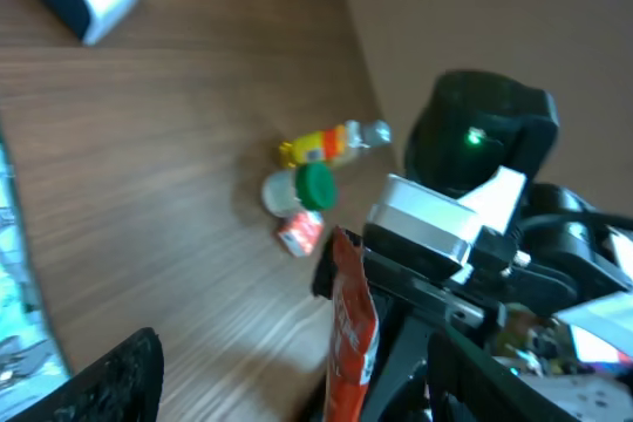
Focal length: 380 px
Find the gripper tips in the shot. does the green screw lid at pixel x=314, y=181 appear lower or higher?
The green screw lid at pixel x=314, y=181 is higher in the shot.
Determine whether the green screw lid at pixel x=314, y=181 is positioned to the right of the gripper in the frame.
yes
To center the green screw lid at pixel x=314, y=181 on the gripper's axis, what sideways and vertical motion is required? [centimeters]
It's 2.4 centimeters to the right and 11.1 centimeters down in the gripper's frame.
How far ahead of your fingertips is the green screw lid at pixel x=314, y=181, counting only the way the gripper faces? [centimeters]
I'd say 39.3 centimeters.
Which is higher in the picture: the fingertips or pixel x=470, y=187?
Pixel x=470, y=187 is higher in the picture.
